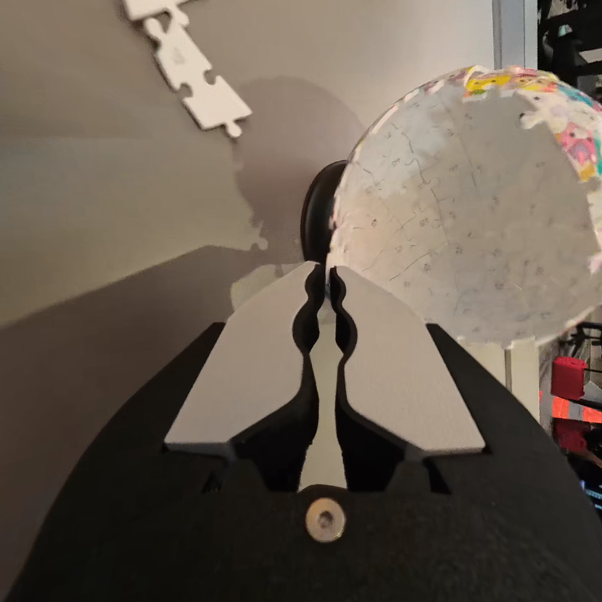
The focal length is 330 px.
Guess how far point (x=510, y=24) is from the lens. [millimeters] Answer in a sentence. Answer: It's about 353 mm away.
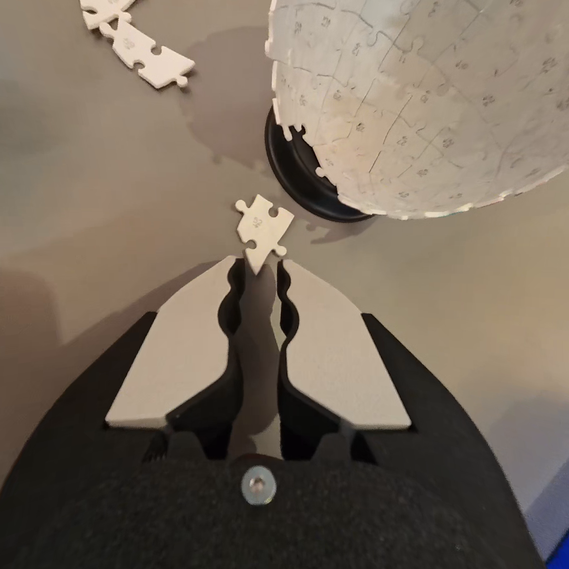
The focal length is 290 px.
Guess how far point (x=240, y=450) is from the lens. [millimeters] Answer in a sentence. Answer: It's about 135 mm away.
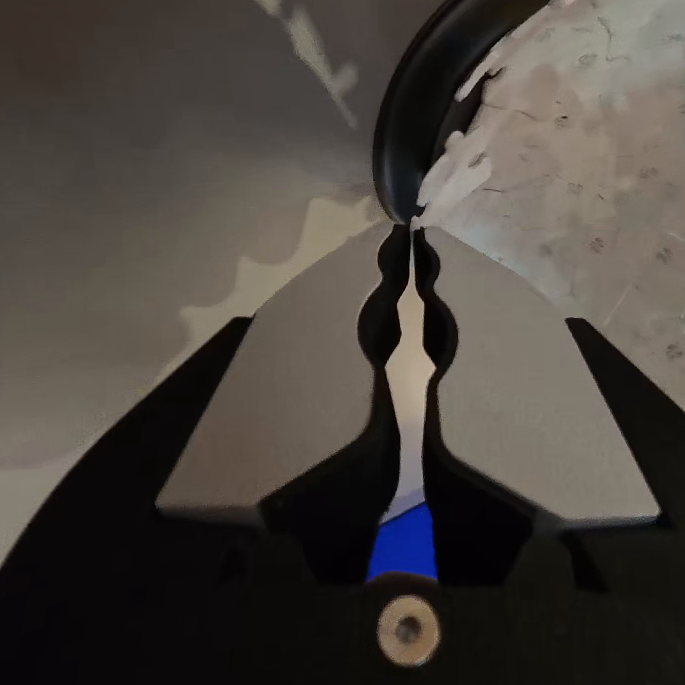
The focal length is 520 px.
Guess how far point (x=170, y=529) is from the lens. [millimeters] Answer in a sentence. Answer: It's about 68 mm away.
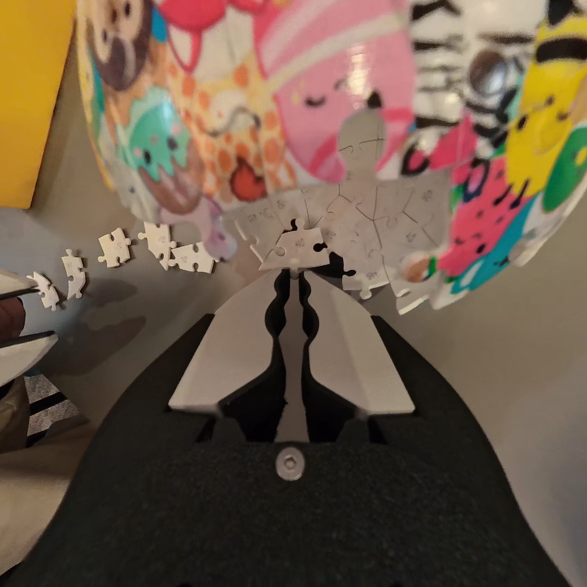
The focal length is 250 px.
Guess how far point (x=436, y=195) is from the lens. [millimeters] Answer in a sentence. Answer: It's about 93 mm away.
